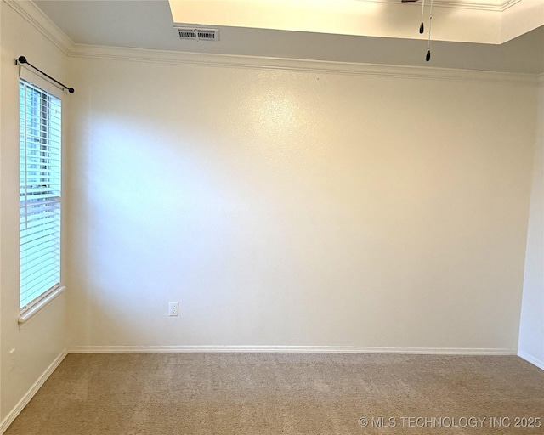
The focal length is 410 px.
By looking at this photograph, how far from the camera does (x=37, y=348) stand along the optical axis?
8.66ft

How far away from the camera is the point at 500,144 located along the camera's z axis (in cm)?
341

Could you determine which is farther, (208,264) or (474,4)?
(208,264)

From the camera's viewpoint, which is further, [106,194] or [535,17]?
[106,194]

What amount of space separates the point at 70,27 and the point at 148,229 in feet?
4.89

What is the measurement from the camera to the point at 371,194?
334 centimetres

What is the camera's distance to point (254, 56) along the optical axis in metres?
3.13

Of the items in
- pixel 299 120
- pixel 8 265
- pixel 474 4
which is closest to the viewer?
pixel 8 265

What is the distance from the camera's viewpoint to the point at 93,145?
3.10 m

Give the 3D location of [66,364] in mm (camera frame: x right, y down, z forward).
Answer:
(-1523, 1094, 3014)

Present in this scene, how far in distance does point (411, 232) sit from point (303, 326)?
1.21 m

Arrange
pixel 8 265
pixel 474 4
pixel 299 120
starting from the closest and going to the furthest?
pixel 8 265, pixel 474 4, pixel 299 120

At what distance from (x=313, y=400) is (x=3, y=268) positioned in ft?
6.58

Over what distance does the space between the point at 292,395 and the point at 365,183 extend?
171 centimetres

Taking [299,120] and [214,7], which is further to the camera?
[299,120]

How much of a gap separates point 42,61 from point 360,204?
2.48m

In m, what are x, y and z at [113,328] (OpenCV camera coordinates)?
(-1.27, 0.89, 3.24)

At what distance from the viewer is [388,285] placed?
3.43 meters

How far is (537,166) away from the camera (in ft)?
11.2

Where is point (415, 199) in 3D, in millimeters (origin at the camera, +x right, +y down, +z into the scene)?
(1192, -152, 3379)

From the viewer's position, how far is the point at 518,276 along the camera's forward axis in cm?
354

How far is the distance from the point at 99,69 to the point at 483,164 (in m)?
3.17

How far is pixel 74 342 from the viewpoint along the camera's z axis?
321cm
